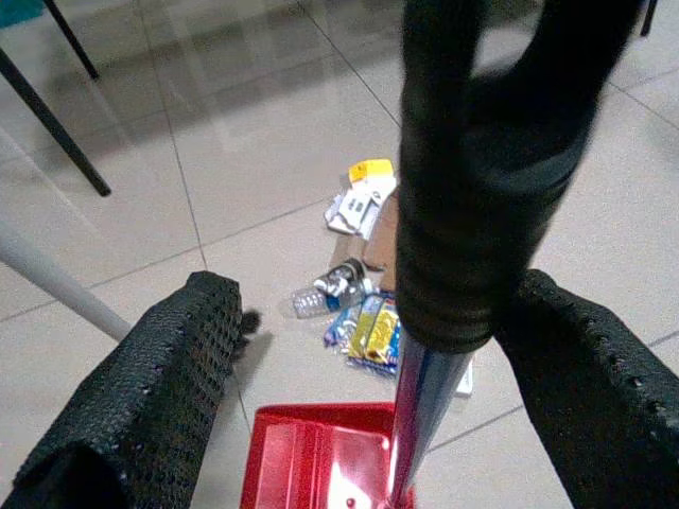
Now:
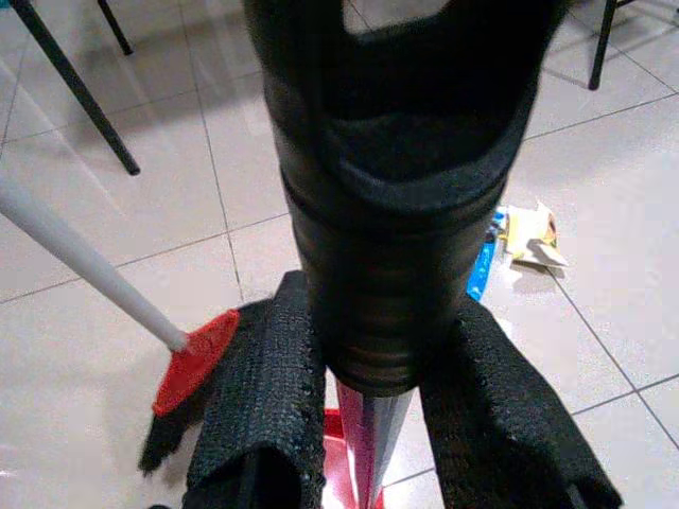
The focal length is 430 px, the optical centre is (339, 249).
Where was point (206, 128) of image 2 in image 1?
[176, 146]
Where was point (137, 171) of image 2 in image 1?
[108, 192]
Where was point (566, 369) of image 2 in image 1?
hidden
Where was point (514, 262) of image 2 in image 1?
hidden
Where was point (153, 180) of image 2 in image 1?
[125, 200]
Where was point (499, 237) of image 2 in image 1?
hidden
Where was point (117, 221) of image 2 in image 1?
[90, 242]
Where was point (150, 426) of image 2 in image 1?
hidden
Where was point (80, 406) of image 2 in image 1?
hidden
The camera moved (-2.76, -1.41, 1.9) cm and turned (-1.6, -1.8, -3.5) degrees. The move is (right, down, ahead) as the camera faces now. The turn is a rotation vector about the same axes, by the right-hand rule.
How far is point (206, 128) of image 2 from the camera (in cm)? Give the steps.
Same point in image 1: (176, 146)
Lens distortion: small
With the camera's turn undone = (176, 146) rotated by (1.6, 1.8, 3.5) degrees = (197, 125)
Parallax in x = 197 − 206 = -9 px, too small to triangulate
Depth by eye ≈ 109.3 cm
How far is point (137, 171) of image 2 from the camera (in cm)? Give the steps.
Same point in image 1: (108, 192)
Lens distortion: small
With the camera's turn undone = (108, 192) rotated by (1.6, 1.8, 3.5) degrees = (128, 167)
Parallax in x = 128 − 137 = -9 px, too small to triangulate
Depth by eye ≈ 103.6 cm
